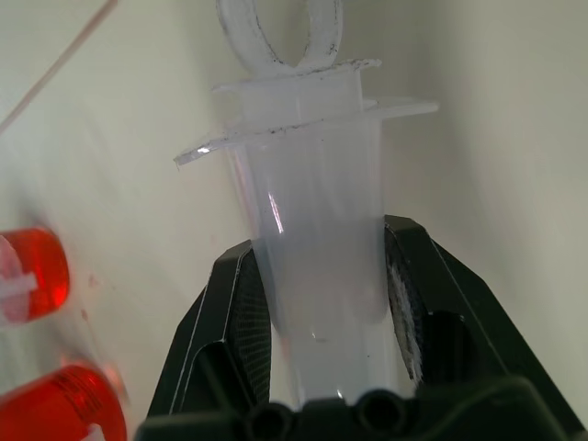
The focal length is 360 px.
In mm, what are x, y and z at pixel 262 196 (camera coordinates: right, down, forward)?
(-6, -5, 80)

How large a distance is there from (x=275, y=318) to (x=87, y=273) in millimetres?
179

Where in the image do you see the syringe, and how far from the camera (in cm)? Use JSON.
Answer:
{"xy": [312, 231], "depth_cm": 8.1}

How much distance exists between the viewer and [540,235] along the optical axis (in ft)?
0.332

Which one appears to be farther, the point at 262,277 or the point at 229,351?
the point at 262,277

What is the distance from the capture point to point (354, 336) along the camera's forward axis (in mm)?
92

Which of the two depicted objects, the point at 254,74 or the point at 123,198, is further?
the point at 123,198

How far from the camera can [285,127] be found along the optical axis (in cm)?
7.5

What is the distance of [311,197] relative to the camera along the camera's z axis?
0.078 m

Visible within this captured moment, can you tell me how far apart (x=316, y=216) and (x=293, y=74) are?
30mm

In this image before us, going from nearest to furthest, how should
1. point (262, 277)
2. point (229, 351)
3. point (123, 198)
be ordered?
point (229, 351) → point (262, 277) → point (123, 198)

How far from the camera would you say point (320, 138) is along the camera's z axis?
75mm

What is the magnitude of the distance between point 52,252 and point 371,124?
0.791ft

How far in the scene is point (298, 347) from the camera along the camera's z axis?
9.3 cm

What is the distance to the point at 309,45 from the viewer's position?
0.072 m

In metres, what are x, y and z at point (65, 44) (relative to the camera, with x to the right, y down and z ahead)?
(-0.122, -0.095, 0.194)

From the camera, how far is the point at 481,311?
0.209 feet

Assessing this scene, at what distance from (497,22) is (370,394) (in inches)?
3.86
